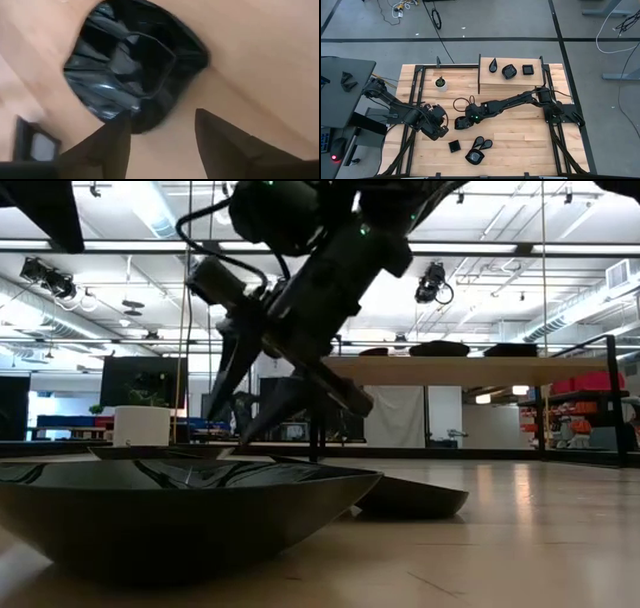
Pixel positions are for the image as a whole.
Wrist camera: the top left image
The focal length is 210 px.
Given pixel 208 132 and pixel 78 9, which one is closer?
pixel 208 132

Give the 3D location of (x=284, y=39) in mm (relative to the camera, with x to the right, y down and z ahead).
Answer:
(66, -27, 113)

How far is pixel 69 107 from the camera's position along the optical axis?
0.618ft

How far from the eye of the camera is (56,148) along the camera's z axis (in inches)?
7.74

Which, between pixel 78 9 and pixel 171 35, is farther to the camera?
pixel 78 9

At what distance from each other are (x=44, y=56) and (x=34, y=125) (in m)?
0.07

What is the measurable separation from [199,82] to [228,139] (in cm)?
6.4

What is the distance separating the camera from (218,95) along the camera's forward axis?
0.13 meters

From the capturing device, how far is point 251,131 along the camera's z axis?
12.5 cm

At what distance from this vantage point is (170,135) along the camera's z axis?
148 millimetres

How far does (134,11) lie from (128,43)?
18 millimetres

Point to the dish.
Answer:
(134, 71)

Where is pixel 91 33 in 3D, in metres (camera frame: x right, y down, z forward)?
(-0.042, -0.035, 0.127)

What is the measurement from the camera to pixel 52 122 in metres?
0.20

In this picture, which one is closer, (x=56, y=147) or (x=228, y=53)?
(x=228, y=53)

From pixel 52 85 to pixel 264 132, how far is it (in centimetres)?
18.1

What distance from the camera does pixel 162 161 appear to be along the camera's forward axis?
0.15 meters

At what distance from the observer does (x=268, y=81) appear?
0.12 m
